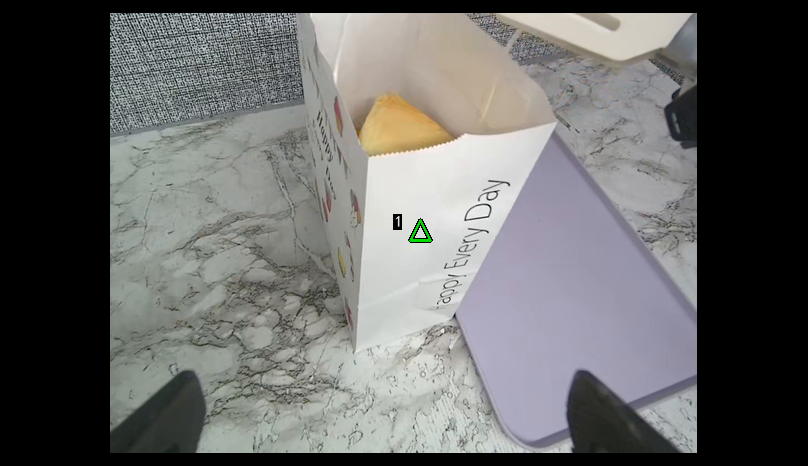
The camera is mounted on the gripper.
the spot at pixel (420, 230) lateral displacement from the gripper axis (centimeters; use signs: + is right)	+3
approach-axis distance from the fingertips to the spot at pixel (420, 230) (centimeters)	15
